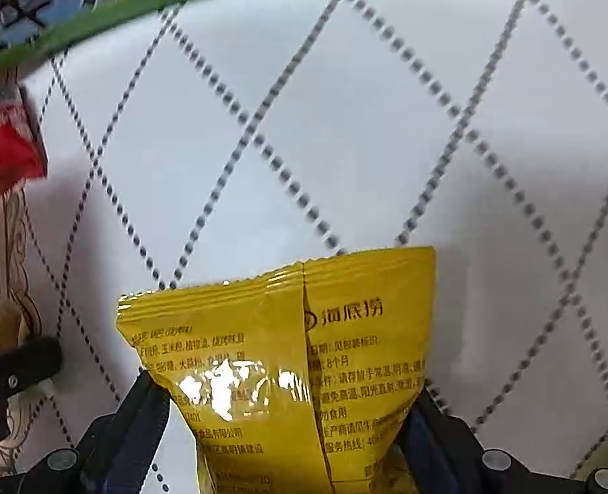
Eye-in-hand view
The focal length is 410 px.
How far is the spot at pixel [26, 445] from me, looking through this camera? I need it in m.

0.153 metres

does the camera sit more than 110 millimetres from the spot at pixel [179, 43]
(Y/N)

Y

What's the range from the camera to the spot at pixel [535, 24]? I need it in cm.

10.7 centimetres

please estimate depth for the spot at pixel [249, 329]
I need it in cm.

8.9 centimetres

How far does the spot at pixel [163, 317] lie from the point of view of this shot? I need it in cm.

9.4 centimetres

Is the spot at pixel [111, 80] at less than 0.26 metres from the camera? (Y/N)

Y

